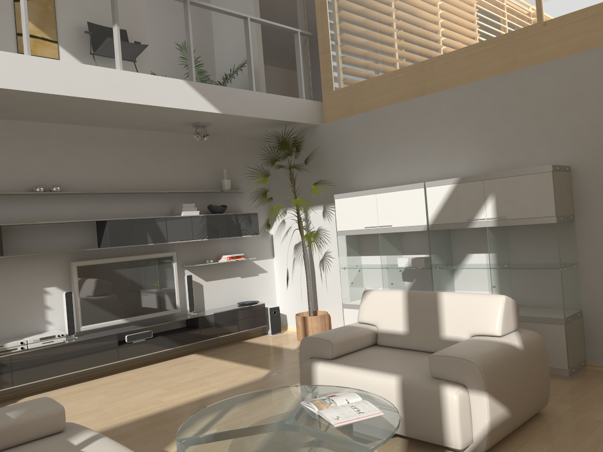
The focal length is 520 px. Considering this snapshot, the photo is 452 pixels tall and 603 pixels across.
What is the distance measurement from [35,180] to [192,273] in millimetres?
2090

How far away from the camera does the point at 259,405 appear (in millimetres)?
3103

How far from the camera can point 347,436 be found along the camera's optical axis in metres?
2.56

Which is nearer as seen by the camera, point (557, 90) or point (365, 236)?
point (557, 90)

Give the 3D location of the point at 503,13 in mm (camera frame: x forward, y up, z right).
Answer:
(4983, 2031, 1925)

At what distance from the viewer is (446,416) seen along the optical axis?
9.82 feet

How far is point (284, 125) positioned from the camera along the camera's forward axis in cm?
654

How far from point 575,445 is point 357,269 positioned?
3368 mm

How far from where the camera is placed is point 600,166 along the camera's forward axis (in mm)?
4357

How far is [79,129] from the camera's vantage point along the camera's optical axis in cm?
564

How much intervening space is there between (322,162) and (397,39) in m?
1.72

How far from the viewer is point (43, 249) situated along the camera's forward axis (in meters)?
5.32

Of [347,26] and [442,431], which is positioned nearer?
[442,431]

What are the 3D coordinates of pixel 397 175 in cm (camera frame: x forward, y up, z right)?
(583, 56, 108)

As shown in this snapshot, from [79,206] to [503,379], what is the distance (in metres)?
4.51

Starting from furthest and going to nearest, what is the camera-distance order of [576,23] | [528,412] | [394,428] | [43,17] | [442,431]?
[43,17] > [576,23] > [528,412] > [442,431] > [394,428]

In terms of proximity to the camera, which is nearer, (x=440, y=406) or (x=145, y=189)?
(x=440, y=406)

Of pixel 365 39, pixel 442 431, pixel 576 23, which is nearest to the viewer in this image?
pixel 442 431

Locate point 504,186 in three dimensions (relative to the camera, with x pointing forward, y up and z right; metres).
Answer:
(4.55, 0.35, 1.77)

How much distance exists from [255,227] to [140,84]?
252cm

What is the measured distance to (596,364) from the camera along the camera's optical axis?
176 inches

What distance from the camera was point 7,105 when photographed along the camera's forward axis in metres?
4.64

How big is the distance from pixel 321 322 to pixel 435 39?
349 cm
